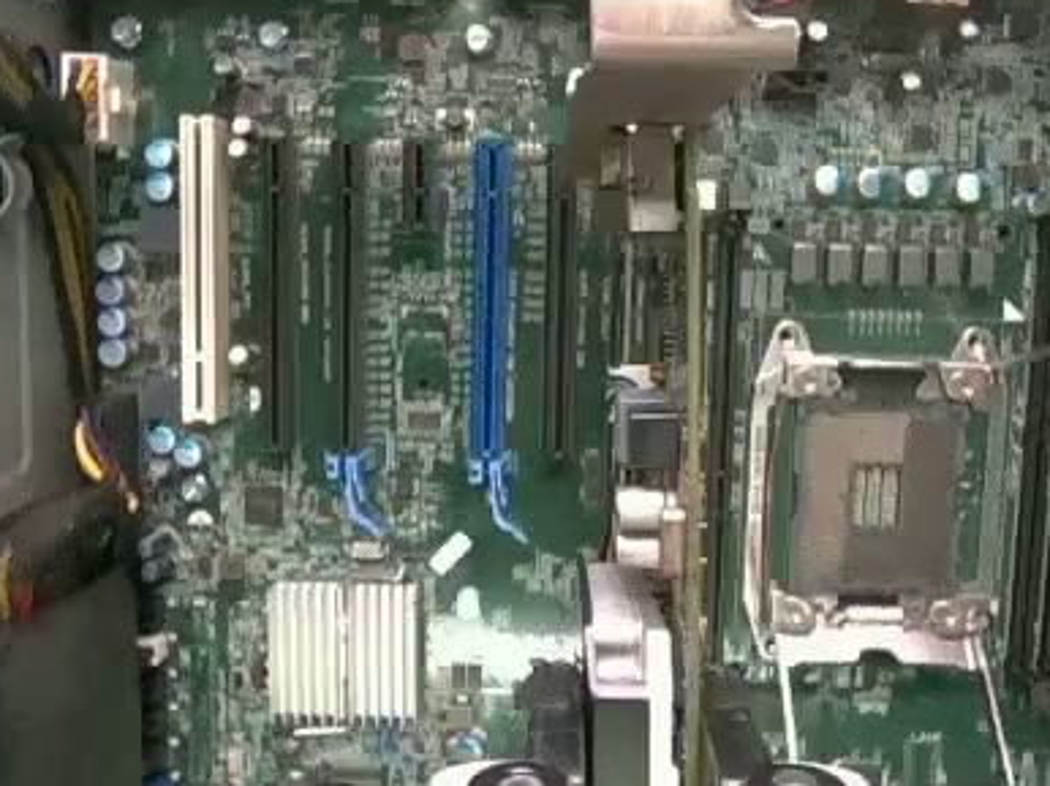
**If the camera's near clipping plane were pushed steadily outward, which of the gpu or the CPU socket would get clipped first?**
the gpu

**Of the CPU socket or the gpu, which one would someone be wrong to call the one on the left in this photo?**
the CPU socket

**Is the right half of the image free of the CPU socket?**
no

